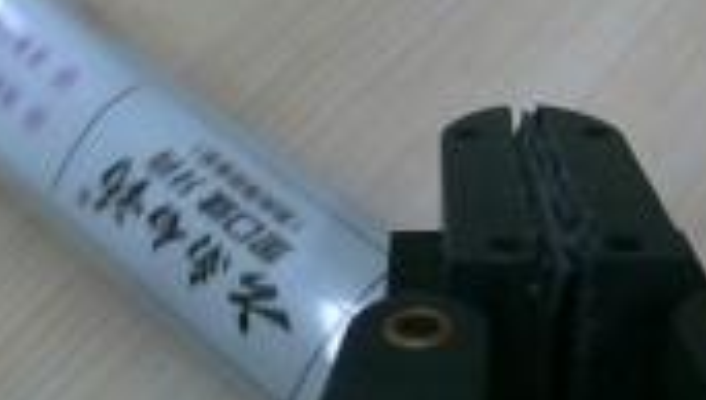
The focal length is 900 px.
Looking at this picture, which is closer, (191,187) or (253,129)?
(191,187)

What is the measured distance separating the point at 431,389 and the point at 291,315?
0.044 metres

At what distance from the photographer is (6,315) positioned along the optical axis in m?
0.152

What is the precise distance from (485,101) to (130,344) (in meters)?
0.068

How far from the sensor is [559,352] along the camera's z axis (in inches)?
3.20

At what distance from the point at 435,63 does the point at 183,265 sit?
0.054m

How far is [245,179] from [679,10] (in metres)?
0.078

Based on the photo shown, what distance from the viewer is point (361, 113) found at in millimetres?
152

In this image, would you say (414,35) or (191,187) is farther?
(414,35)

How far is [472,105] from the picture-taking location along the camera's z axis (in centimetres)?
14.8

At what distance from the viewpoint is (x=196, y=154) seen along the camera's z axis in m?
0.137

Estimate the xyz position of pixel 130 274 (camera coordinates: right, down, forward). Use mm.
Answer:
(-32, 11, 138)

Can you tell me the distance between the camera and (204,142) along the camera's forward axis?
13.9cm

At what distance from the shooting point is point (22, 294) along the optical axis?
15.3cm

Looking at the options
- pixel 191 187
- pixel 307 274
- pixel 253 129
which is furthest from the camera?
pixel 253 129

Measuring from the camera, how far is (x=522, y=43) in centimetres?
15.1

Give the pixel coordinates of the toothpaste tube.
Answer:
(22, 129)

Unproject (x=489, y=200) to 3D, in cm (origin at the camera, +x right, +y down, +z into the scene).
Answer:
(1.4, 0.0, 8.8)
